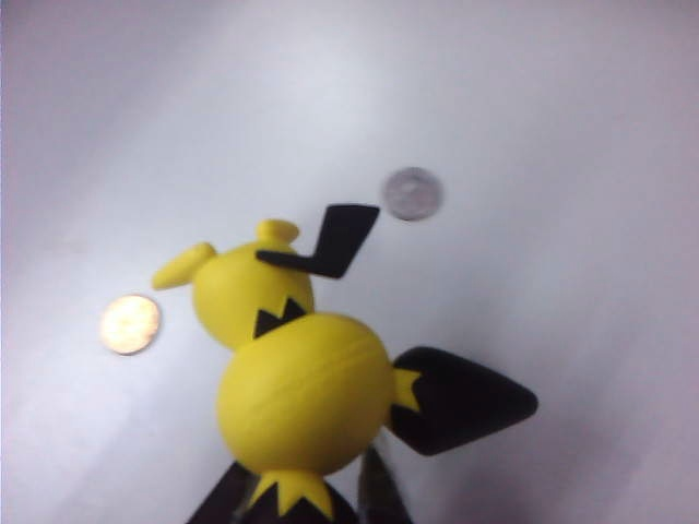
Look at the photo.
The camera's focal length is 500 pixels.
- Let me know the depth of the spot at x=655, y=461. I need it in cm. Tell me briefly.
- The distance from the camera to the spot at x=655, y=461 is 12.3cm.
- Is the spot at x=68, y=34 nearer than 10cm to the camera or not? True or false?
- False.
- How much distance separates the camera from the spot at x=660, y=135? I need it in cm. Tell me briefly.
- Measured from the camera, the spot at x=660, y=135 is 15.2cm away.
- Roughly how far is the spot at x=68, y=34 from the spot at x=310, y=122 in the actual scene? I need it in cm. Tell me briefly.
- Measured point to point, the spot at x=68, y=34 and the spot at x=310, y=122 are 13.3cm apart.
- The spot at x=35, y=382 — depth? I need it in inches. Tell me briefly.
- In this image, the depth of the spot at x=35, y=382 is roughly 6.6in.
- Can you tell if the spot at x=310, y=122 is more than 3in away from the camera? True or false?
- True.
